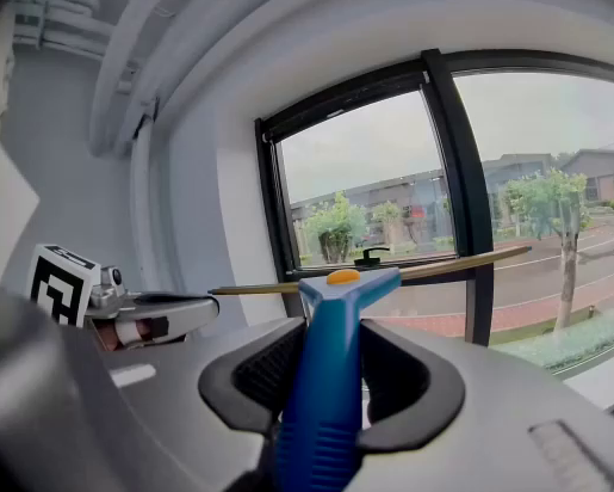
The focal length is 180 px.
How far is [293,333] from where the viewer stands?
0.088 meters

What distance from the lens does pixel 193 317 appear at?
174 mm

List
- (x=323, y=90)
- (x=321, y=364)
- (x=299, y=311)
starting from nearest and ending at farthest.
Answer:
(x=321, y=364)
(x=323, y=90)
(x=299, y=311)

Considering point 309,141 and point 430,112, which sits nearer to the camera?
point 430,112

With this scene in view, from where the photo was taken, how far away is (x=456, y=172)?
0.472 m

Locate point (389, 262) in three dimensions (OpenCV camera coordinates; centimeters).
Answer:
(34.9, 7.3, 71.7)

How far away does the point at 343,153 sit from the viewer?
77.9cm

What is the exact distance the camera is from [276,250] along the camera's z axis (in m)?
0.922

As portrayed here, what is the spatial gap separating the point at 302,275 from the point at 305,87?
2.968 ft

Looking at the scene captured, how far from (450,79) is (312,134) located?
676mm

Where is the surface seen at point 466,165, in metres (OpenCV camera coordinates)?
(0.533, -0.270, 0.429)

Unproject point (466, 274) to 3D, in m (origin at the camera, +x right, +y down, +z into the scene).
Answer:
(0.619, 0.123, 0.541)

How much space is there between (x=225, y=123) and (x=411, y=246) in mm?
1009

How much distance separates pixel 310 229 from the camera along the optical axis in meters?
0.935

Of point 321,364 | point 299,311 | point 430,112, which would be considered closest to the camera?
point 321,364

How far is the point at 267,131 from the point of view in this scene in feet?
2.765

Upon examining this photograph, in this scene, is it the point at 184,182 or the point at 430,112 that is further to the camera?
the point at 184,182

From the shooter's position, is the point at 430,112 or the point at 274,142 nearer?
the point at 430,112

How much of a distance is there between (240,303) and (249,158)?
68.3cm

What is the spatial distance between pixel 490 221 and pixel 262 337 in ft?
2.395

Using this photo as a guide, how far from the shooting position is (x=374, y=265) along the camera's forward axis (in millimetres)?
730

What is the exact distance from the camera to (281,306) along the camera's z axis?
3.108 feet

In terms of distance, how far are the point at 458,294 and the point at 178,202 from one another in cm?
147.9
